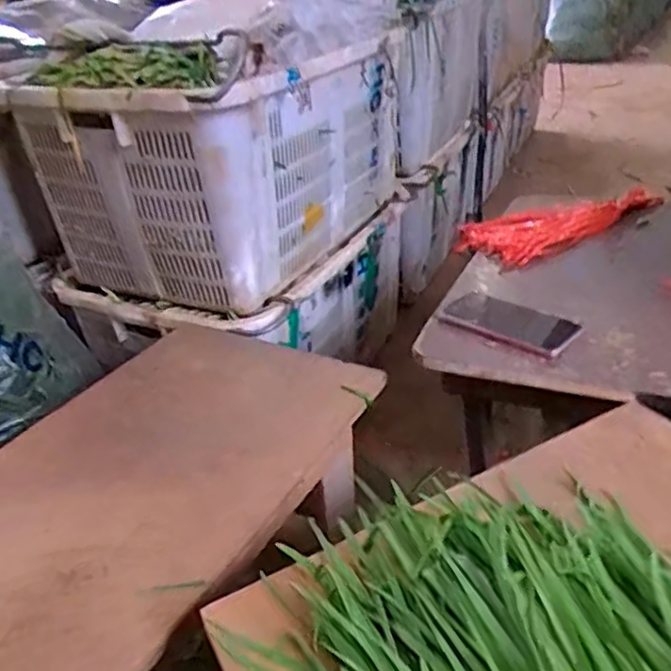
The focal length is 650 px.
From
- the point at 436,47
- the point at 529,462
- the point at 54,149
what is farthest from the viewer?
the point at 436,47

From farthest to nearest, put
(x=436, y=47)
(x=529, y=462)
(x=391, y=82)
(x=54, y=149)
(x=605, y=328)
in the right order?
(x=436, y=47), (x=391, y=82), (x=54, y=149), (x=605, y=328), (x=529, y=462)

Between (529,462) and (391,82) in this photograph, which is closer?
(529,462)

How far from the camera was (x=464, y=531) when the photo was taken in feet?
1.683

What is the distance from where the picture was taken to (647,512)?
56.9 cm

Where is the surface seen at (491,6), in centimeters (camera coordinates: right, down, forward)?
(51.5, -108.8, 214.9)

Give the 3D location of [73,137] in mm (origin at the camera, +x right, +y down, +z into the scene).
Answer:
(-409, -310, 1019)

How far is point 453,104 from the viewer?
1.854 m

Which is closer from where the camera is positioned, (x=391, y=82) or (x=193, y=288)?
(x=193, y=288)

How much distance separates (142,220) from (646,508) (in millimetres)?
836

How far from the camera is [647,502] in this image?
577 mm

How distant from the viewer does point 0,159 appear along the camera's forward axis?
1231 mm

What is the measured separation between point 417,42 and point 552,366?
3.305ft

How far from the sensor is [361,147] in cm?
129.1

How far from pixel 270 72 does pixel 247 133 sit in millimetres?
101

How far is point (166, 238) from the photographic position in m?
1.073

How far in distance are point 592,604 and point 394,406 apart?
0.965 metres

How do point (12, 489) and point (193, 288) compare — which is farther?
point (193, 288)

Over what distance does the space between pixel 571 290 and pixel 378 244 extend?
21.89 inches

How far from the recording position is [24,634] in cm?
54.3

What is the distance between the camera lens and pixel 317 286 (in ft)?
3.783

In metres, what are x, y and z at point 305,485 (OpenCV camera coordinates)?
(-0.033, 0.165, 0.713)

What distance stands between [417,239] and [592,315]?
35.51 inches
